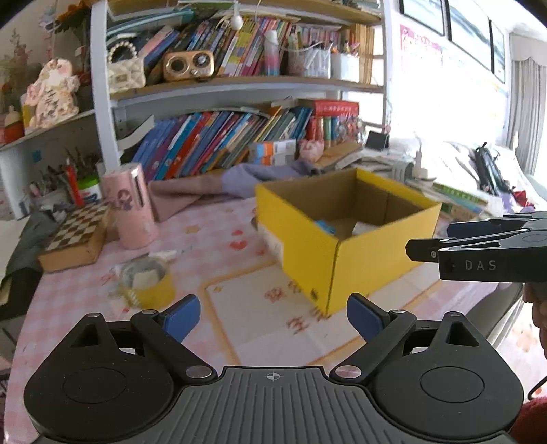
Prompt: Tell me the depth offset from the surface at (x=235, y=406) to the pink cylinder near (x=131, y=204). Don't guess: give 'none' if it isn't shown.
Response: 38.3 cm

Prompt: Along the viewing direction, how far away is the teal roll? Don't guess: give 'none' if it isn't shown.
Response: none

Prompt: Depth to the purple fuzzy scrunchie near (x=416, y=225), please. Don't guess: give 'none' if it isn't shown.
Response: none

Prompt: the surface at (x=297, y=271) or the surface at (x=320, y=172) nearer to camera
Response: The surface at (x=297, y=271)

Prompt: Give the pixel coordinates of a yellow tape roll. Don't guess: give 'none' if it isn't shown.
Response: (x=147, y=281)

